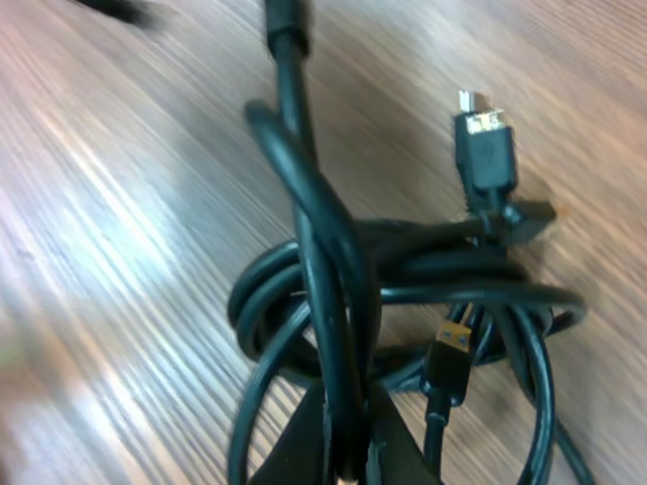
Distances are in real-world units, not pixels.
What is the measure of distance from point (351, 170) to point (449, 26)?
0.077 metres

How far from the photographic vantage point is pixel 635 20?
16.1 centimetres

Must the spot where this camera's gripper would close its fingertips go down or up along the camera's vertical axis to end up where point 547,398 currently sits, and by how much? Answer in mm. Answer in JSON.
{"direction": "down", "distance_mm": 19}

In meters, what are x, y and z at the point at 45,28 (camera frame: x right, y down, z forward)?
(-0.179, -0.138, 0.290)

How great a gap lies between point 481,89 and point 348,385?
15.3cm

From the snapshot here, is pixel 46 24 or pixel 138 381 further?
pixel 46 24

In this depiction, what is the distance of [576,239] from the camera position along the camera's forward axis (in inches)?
6.59

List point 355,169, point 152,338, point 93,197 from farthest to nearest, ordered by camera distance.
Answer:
point 93,197, point 152,338, point 355,169

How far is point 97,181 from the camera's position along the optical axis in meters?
0.269

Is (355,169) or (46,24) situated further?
(46,24)

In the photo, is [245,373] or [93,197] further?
[93,197]

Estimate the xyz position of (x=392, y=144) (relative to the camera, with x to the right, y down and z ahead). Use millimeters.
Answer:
(32, -45, 198)

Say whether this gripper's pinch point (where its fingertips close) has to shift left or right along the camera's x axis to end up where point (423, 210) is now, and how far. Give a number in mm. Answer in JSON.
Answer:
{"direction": "right", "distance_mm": 39}

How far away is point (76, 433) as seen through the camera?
0.892 feet

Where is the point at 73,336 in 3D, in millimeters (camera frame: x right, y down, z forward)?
(-152, 57, 274)

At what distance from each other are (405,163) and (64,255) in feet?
0.716

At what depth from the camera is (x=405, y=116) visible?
0.643 feet

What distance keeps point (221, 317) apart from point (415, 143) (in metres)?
0.132

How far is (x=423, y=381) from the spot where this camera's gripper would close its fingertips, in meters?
0.066

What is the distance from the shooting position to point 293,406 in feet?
0.704

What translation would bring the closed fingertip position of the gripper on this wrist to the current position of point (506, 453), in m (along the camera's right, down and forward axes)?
(0.070, 0.053, 0.081)

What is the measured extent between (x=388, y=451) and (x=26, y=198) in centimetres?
31.2

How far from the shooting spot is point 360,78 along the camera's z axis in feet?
0.672

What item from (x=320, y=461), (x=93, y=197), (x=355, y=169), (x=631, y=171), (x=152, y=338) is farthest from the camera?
(x=93, y=197)

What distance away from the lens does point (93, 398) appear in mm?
267

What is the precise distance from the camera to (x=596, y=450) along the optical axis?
163 mm

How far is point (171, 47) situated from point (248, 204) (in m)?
0.103
